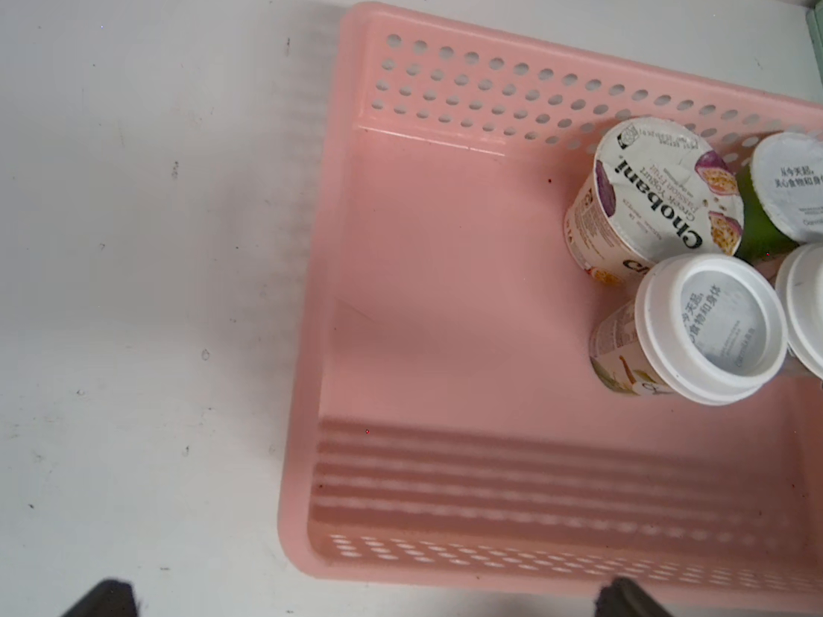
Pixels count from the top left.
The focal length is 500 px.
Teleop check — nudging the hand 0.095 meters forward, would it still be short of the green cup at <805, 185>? Yes.
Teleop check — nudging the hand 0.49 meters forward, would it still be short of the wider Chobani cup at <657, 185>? No.
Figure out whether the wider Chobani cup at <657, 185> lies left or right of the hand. Right.
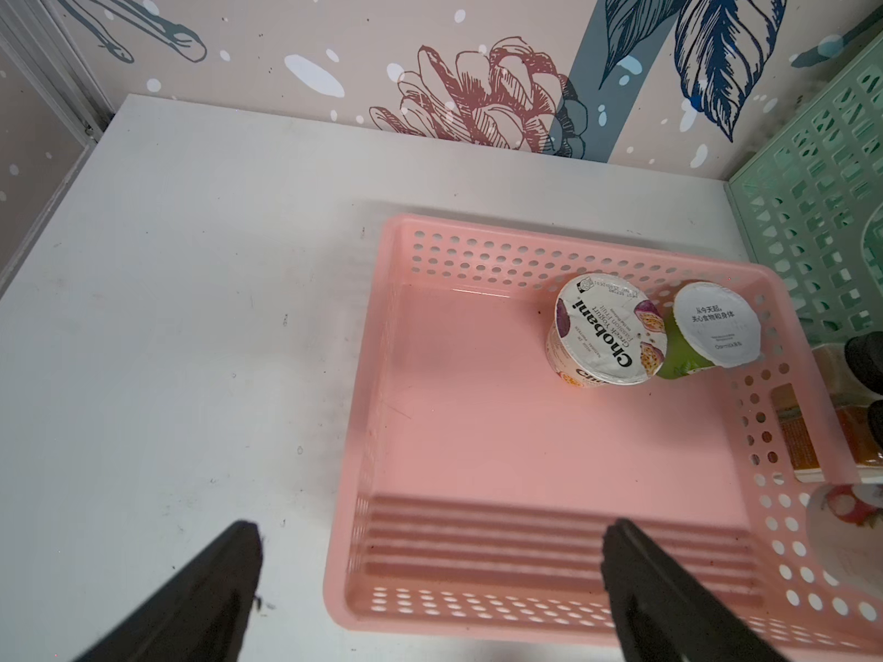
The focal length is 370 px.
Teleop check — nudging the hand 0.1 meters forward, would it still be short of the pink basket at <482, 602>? No.
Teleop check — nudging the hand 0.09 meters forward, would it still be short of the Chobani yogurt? Yes.
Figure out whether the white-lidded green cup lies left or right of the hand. Right.
